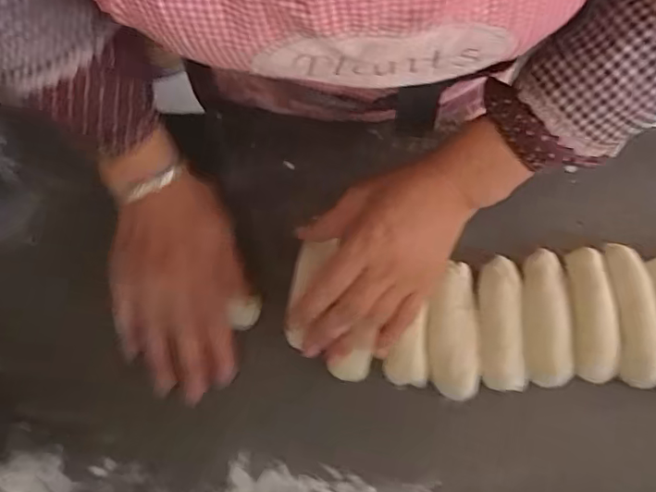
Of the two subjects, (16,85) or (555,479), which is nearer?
(16,85)

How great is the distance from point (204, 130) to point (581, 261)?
0.353 metres

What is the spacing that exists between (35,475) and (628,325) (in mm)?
485

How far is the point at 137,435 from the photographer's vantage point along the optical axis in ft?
1.580

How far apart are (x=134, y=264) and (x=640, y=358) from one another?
411mm

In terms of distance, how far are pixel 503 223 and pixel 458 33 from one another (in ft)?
0.930

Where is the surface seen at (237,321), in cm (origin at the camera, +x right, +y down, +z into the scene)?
(-7.4, 6.2, 48.2)

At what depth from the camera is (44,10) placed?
0.386 meters

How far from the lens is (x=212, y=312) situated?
0.474 m

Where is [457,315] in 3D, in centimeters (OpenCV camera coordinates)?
(10.6, 5.7, 47.0)

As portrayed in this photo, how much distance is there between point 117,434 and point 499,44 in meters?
0.409

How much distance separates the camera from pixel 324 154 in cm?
55.1

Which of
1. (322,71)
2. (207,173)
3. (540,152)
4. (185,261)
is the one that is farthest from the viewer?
(207,173)

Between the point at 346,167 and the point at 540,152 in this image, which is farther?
the point at 346,167

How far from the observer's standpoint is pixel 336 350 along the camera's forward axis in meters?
0.449

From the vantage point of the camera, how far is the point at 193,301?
0.473m

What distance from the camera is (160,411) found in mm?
489

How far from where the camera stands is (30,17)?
384 millimetres

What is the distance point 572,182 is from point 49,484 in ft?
1.674

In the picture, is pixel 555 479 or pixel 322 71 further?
pixel 555 479

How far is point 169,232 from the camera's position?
47.3 cm

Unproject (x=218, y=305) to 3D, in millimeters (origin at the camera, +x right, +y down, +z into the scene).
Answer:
(-88, 48, 476)

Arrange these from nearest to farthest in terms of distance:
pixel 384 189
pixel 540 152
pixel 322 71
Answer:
pixel 322 71 < pixel 540 152 < pixel 384 189
